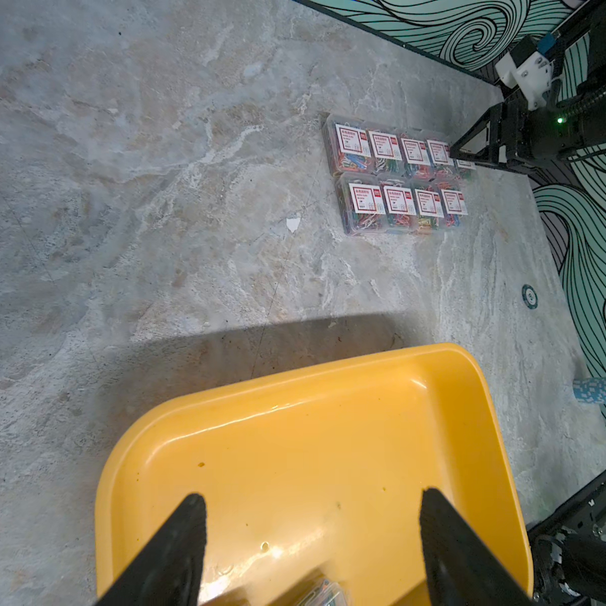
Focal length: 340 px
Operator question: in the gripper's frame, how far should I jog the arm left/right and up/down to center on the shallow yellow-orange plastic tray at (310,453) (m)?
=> 0.002 m to the left and 0.163 m down
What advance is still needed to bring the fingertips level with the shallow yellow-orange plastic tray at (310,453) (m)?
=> roughly 0.160 m
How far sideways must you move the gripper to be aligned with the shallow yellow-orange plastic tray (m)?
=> 0.002 m to the left
